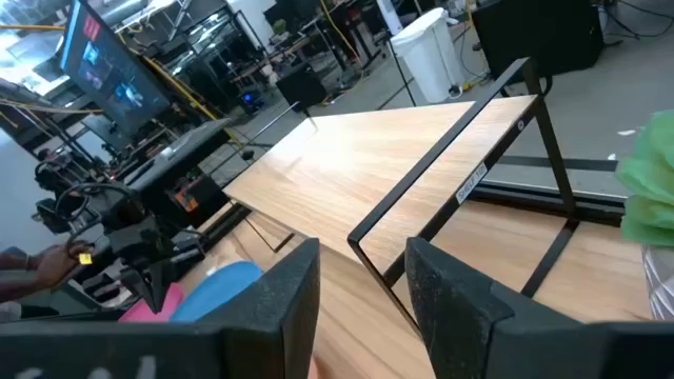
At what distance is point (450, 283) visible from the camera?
0.074 m

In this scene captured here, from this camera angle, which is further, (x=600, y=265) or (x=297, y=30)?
(x=297, y=30)

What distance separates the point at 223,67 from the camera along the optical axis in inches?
201.42

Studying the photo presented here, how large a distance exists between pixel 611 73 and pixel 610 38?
0.482 meters

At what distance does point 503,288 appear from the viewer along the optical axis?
7.1cm

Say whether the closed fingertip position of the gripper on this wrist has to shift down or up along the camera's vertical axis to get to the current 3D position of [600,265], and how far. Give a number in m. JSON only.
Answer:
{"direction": "down", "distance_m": 0.047}

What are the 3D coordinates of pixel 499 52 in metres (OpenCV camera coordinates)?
(1.133, -0.958, 2.320)

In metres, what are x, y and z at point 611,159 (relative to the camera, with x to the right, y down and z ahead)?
(1.215, -0.142, 1.480)

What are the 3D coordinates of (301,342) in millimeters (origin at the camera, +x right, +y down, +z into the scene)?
(-7, 33, 74)

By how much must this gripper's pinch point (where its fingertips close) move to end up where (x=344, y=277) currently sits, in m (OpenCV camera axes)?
(0.004, 0.098, 0.357)

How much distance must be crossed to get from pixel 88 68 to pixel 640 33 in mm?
2990

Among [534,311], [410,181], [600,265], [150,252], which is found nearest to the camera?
[534,311]

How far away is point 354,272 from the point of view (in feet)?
1.520

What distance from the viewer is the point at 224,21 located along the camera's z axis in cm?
493.4

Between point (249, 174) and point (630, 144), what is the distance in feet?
5.687

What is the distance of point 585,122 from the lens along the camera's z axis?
1.755 m

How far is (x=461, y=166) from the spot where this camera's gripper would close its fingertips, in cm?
18.5

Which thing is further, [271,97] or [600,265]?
[271,97]

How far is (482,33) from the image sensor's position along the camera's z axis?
2.297 meters

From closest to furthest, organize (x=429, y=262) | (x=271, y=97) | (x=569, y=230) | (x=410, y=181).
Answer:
(x=429, y=262) < (x=410, y=181) < (x=569, y=230) < (x=271, y=97)

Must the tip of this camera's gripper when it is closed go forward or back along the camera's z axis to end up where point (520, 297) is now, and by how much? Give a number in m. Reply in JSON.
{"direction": "back", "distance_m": 0.042}

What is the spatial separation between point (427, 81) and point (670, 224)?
2979mm

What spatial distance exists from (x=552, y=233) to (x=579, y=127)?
1.785 metres

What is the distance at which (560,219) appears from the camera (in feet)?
1.159

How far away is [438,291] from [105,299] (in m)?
0.665

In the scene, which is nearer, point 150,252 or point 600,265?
point 600,265

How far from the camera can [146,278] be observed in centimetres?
56.1
